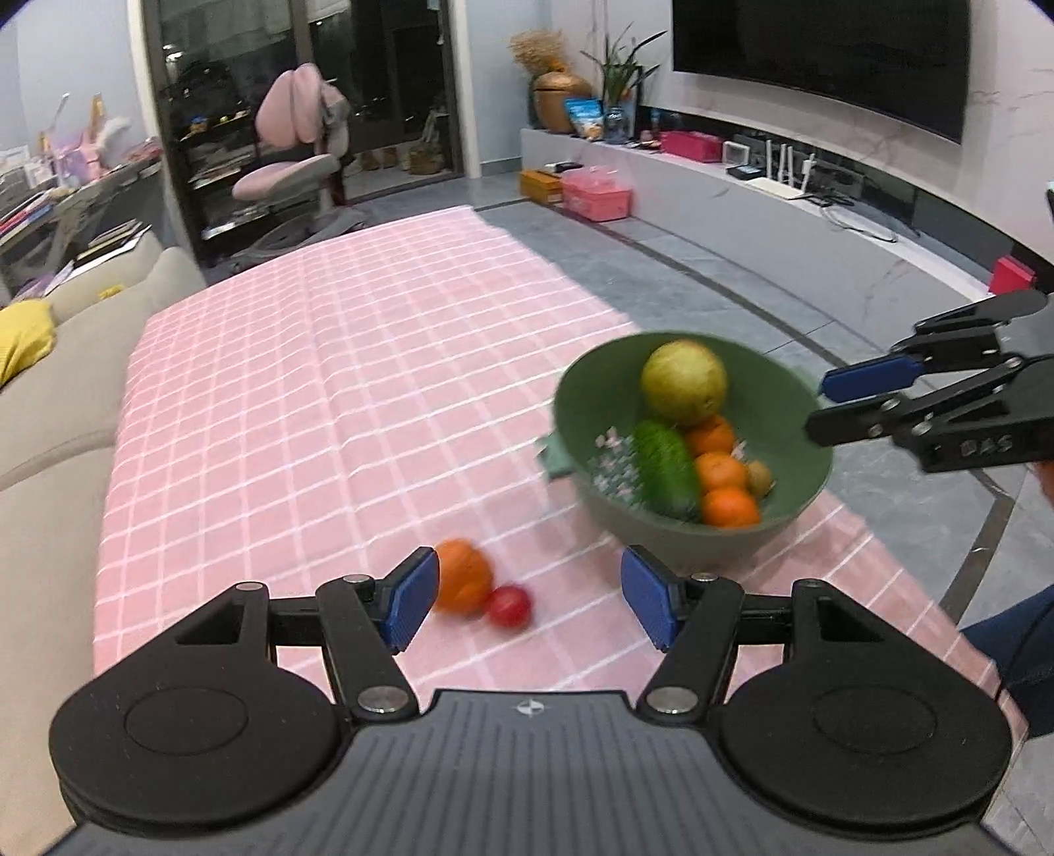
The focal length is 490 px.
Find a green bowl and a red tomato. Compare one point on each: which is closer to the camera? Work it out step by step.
Green bowl: at (593, 396), depth ≈ 37.4 cm
Red tomato: at (509, 606), depth ≈ 27.9 cm
Comparison: 27.9 < 37.4
Closer to the camera: red tomato
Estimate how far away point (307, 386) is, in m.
0.486
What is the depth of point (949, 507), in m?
0.775
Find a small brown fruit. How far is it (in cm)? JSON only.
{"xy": [759, 476], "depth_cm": 33.8}
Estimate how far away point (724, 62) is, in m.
1.314
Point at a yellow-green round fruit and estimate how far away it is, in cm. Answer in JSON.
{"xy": [686, 384], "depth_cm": 33.4}
